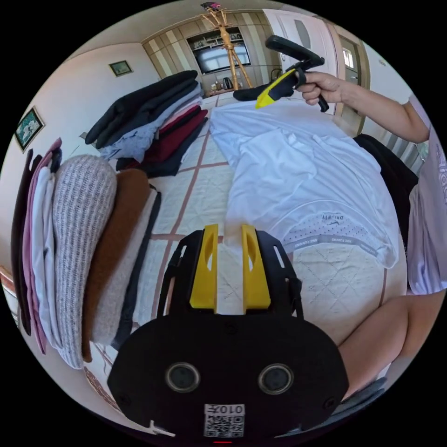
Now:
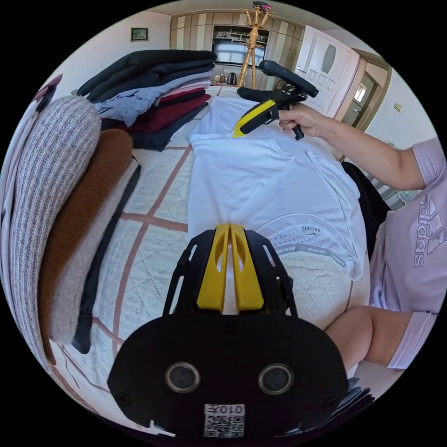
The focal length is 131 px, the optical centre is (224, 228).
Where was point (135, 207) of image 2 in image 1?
[161, 228]
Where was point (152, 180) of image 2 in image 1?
[172, 202]
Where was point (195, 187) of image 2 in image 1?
[207, 201]
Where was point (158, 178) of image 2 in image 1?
[175, 200]
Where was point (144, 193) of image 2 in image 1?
[166, 215]
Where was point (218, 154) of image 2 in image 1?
[224, 165]
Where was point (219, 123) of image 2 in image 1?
[224, 134]
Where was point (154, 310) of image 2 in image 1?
hidden
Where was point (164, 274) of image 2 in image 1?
hidden
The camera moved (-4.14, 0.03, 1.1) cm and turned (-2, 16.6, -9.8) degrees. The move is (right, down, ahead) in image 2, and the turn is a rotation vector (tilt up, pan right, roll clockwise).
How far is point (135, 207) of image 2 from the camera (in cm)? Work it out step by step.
Same point in image 1: (161, 228)
Lens distortion: too large to triangulate
Estimated depth ~ 19.1 cm
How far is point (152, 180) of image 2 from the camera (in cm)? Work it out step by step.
Same point in image 1: (172, 202)
Lens distortion: too large to triangulate
Estimated depth ~ 21.7 cm
